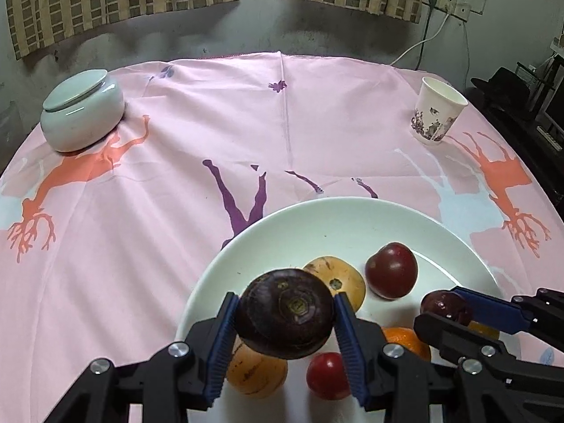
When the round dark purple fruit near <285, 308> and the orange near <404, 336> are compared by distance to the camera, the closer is the round dark purple fruit.
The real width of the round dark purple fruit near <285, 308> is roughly 4.0 cm.
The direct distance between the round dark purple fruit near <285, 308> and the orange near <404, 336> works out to 8.7 cm.
